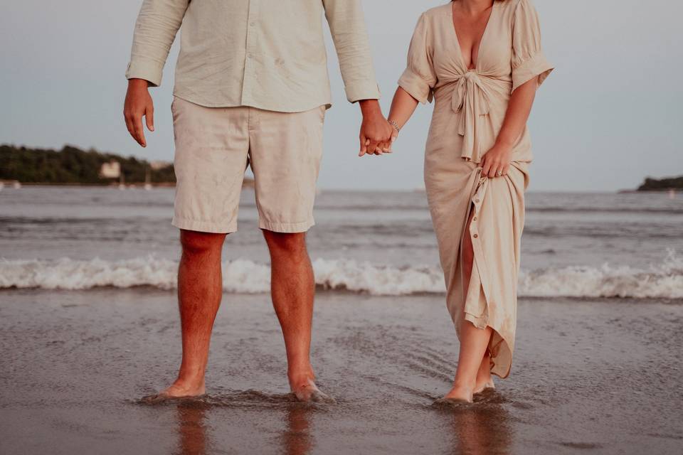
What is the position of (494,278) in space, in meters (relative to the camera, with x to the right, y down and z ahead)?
(0.65, 0.22, 3.07)

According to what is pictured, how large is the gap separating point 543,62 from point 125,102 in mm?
1789

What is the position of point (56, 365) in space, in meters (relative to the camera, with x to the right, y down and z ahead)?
(-1.46, 0.71, 3.71)

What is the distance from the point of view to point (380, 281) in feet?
22.4

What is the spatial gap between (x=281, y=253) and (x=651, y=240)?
12777mm

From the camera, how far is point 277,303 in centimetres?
316

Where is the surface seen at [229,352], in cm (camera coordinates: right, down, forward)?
(-64, 71, 410)

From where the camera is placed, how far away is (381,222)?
2039cm

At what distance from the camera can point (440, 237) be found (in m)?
3.31

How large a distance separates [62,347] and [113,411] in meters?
1.53

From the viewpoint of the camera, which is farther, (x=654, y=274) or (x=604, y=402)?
(x=654, y=274)

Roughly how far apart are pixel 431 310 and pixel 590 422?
305 cm

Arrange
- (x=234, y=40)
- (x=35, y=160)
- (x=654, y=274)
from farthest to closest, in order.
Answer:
(x=35, y=160) → (x=654, y=274) → (x=234, y=40)

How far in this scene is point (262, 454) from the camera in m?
2.32

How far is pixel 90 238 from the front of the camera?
45.5 ft

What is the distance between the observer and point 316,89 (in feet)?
9.96

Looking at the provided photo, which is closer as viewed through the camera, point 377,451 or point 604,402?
point 377,451

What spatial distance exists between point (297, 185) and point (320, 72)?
19.5 inches

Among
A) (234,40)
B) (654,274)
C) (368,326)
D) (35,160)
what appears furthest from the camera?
(35,160)

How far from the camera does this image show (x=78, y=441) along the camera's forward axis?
2424 millimetres

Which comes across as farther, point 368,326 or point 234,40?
point 368,326

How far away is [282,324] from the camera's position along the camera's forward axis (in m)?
3.19

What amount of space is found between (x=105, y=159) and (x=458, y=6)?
2647 inches
